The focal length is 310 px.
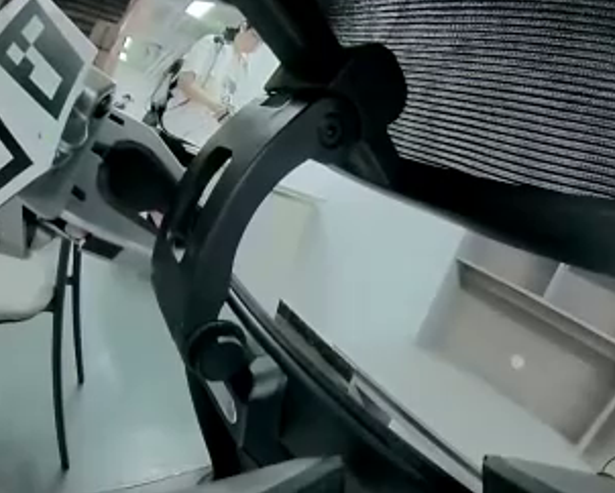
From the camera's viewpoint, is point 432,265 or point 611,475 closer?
point 611,475

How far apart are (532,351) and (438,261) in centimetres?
43.2

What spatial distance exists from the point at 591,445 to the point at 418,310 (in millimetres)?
707

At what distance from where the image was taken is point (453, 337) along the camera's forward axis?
941 millimetres

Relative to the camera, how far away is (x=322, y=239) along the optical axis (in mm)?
1445

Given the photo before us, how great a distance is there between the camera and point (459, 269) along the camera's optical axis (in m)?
0.927

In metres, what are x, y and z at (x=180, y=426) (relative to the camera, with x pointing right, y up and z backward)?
(-0.444, -0.548, -0.912)

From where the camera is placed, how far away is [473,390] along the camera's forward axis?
0.773 meters

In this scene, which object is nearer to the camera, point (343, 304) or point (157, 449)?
point (157, 449)

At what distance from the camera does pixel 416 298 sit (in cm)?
102.4

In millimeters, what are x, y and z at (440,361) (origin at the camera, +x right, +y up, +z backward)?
(442, -388, -925)

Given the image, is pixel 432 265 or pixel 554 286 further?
pixel 432 265

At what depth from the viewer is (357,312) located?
1238 millimetres

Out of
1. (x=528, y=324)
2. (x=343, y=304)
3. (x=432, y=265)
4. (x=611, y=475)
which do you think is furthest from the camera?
(x=343, y=304)

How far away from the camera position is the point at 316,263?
4.783 feet

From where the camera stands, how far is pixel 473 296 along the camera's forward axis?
2.998ft

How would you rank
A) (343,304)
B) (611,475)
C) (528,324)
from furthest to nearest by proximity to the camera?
(343,304), (528,324), (611,475)

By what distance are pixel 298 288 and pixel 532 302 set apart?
1.061 m

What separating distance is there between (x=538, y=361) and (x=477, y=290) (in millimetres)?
312

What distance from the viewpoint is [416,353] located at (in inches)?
37.57

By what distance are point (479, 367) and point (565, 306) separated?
1.184 feet

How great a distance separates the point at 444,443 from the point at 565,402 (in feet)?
1.541

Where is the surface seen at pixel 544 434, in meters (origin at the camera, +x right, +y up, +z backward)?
(0.634, -0.516, -0.573)
